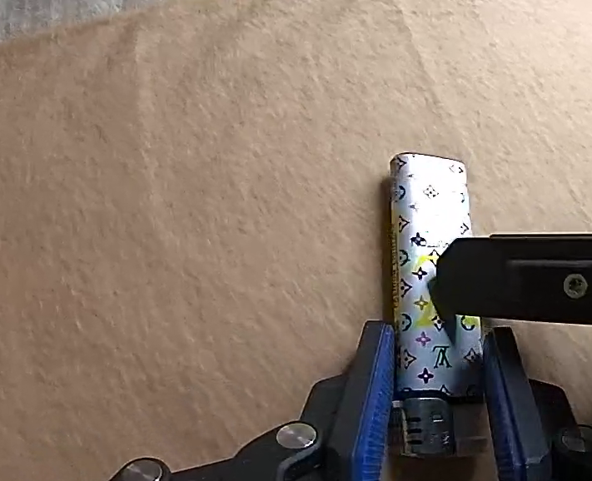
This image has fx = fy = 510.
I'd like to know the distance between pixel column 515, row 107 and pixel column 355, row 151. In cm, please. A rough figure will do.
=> 7 cm
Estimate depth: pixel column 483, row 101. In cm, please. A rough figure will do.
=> 17 cm
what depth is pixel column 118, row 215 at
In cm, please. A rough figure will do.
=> 14 cm
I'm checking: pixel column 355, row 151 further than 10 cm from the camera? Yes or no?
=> Yes
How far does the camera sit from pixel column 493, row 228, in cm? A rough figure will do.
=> 15 cm
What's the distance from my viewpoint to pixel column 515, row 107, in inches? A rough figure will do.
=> 7 in
